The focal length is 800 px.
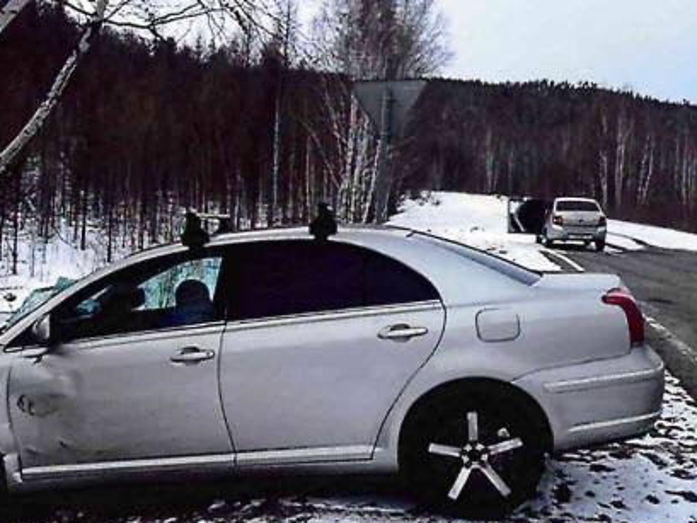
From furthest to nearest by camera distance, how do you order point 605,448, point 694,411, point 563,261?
1. point 563,261
2. point 694,411
3. point 605,448

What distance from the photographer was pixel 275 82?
34.3 meters

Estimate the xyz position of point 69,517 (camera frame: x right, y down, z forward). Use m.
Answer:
(-1.53, 1.40, 4.23)

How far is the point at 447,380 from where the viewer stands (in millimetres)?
4051

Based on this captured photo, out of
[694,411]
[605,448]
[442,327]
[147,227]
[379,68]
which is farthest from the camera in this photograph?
[147,227]

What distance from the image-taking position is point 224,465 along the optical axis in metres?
4.12

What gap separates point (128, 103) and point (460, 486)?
145 ft

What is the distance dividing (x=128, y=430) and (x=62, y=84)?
13.5 feet

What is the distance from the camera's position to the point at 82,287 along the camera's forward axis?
4206mm

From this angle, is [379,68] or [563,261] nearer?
[563,261]

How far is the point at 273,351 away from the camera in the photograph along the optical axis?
406 cm

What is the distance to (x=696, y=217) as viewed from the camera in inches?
1919

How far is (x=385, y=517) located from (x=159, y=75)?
48053 mm

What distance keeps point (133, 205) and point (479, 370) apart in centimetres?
4135

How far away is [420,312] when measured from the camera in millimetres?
4127

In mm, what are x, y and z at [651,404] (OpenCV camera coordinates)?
(1570, 746, 4287)

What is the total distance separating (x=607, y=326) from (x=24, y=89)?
18696 millimetres

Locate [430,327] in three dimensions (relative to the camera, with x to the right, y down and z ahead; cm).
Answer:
(41, 34, 409)

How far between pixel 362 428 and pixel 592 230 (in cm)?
2461

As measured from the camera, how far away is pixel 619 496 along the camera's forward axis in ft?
15.0

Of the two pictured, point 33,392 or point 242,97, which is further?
point 242,97

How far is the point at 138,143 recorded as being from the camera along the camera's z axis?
144ft

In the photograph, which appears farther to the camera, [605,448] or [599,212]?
[599,212]
